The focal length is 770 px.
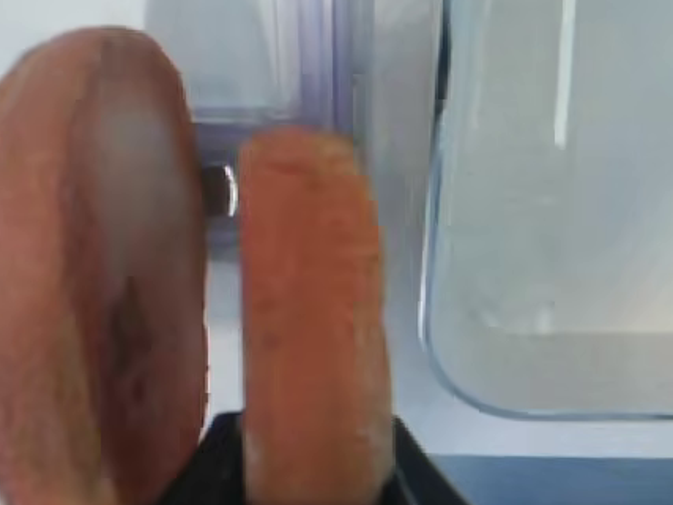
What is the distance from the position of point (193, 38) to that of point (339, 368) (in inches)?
4.34

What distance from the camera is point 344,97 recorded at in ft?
0.594

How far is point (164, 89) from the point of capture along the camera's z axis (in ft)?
0.489

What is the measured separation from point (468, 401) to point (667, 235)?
6.8 cm

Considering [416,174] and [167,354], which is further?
[416,174]

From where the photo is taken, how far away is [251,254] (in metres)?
0.097

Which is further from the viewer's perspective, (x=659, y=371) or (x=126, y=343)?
(x=659, y=371)

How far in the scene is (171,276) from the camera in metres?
0.147

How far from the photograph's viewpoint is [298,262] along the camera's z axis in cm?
9.5

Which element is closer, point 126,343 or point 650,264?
point 126,343

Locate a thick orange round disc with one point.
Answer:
(309, 288)

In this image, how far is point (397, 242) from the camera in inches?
7.88

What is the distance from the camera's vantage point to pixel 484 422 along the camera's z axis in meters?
0.230

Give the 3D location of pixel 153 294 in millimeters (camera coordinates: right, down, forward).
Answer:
(-32, 7, 134)

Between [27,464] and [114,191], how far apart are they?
0.041 metres

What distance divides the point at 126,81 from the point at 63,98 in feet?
0.068

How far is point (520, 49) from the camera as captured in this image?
0.175 meters

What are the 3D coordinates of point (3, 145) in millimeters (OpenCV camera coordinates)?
(-44, -14, 102)
